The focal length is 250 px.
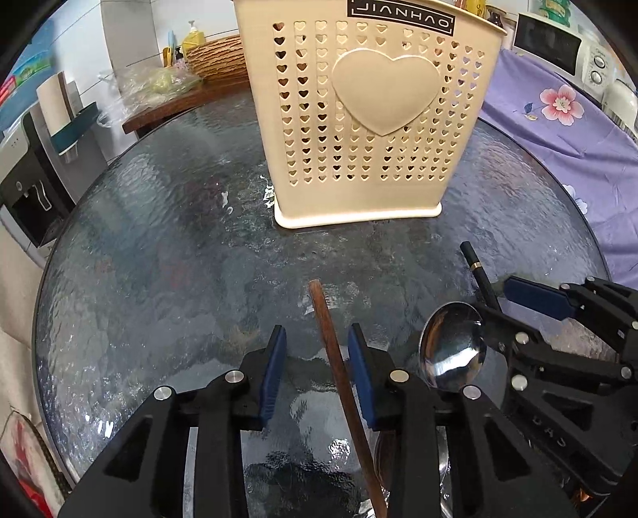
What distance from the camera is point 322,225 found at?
0.177 metres

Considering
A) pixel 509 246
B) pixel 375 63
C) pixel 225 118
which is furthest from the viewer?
pixel 225 118

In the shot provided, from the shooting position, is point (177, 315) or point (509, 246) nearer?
point (177, 315)

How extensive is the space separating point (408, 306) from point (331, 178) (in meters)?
0.091

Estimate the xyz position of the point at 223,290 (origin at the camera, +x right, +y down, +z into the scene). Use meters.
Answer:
(-0.061, 0.014, 0.149)

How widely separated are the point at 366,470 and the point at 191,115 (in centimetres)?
54.6

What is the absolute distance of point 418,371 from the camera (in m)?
0.118

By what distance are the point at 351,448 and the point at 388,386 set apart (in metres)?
0.056

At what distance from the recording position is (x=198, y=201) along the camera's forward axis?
0.656 ft

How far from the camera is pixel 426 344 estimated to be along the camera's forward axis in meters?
0.109

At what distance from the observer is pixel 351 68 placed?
0.083m

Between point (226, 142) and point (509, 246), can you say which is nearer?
point (509, 246)

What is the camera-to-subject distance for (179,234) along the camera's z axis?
17.9 centimetres

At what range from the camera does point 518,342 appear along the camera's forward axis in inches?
2.99

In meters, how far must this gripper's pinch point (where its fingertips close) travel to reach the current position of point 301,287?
0.031

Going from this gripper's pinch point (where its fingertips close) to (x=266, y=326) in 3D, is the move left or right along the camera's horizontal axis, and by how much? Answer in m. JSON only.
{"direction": "left", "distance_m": 0.030}

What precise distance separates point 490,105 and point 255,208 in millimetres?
730

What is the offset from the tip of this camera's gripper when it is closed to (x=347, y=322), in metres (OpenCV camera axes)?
(0.016, -0.004, 0.005)

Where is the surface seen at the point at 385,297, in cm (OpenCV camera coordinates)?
(4.1, 1.8, 14.4)

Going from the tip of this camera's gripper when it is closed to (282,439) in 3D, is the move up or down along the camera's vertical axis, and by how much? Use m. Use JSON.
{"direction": "down", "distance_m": 0.052}

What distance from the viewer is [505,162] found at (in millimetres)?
250

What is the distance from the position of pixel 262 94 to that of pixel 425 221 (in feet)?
0.486

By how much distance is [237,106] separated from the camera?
35.3 cm

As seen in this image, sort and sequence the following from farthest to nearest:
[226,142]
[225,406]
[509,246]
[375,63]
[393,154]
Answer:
[226,142] > [509,246] > [393,154] > [375,63] > [225,406]

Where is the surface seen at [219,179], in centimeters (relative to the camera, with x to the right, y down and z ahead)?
(-9.8, -8.7, 21.7)

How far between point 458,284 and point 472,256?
2.5cm

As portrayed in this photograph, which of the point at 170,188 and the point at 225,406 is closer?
the point at 225,406
